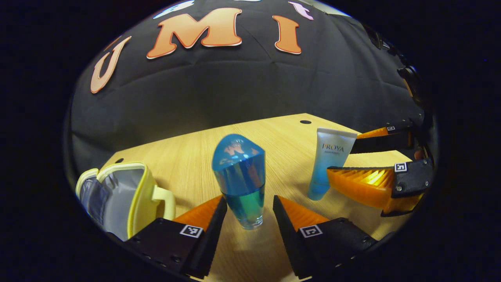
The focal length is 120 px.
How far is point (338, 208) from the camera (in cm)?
14.3
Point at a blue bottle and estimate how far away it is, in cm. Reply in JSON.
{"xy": [239, 178], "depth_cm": 8.6}
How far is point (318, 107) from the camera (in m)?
0.672
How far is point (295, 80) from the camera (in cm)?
52.7
